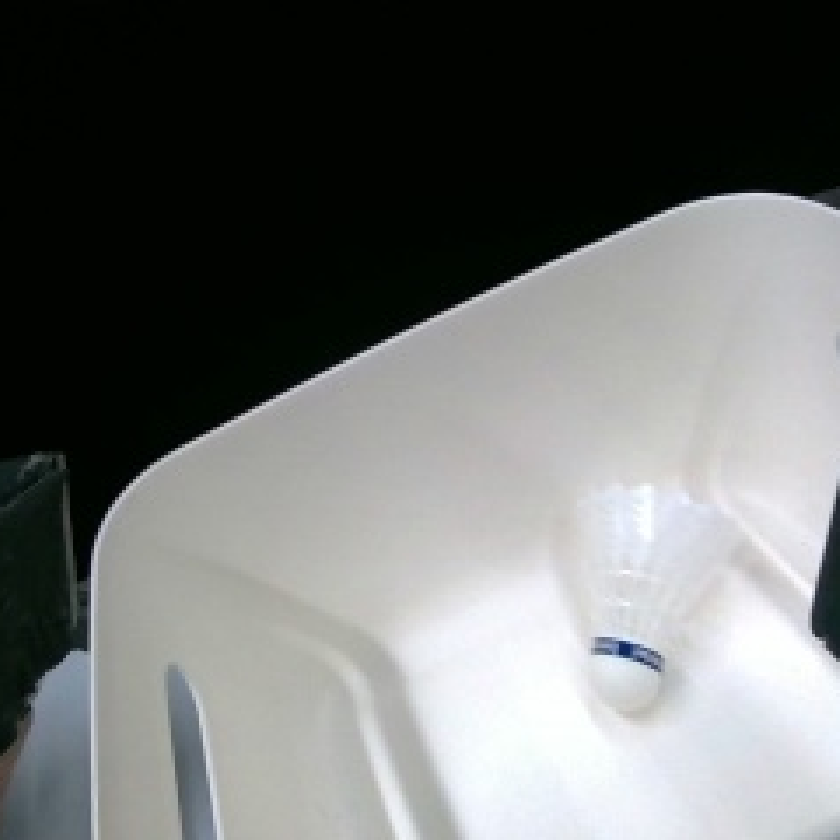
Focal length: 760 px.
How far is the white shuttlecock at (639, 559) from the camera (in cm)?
34.7
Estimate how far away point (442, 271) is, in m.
0.829
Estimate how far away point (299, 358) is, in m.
0.798
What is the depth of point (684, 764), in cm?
27.6
